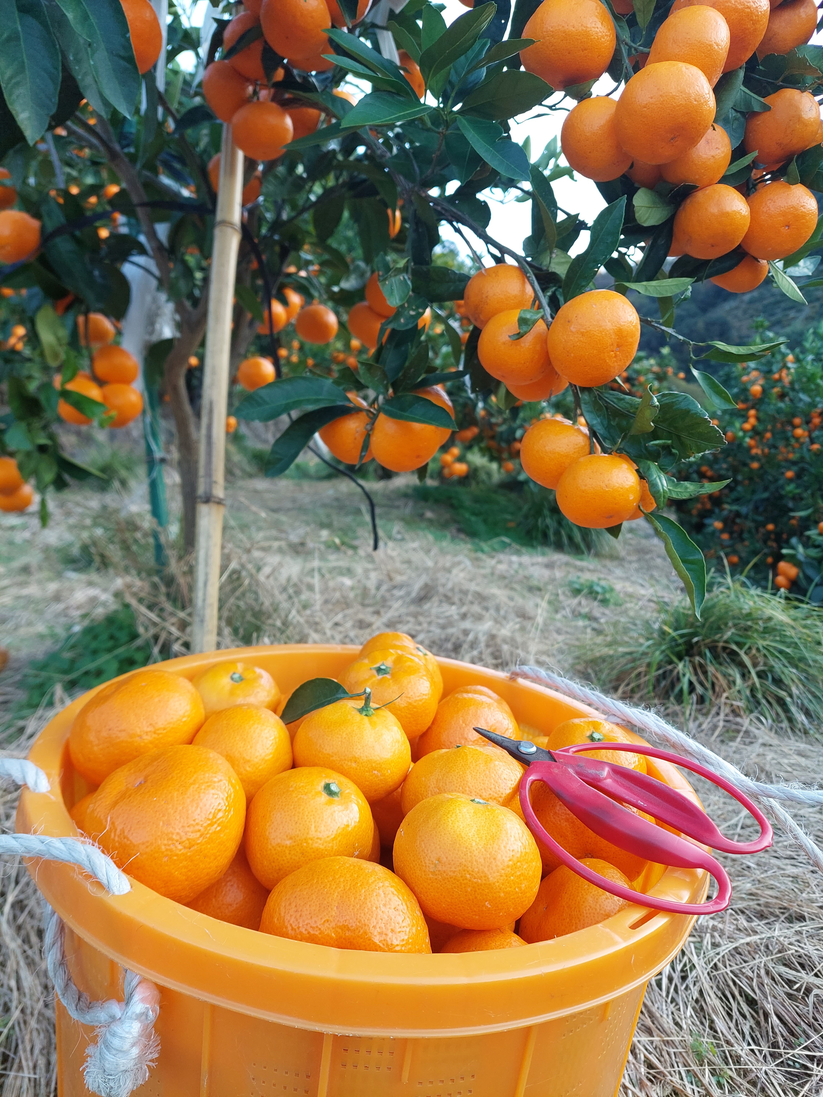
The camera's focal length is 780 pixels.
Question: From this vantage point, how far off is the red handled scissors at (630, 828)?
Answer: 14.6 inches

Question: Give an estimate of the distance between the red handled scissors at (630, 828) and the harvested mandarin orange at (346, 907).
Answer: 5.4 inches

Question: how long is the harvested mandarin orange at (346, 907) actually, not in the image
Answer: 2.8 inches

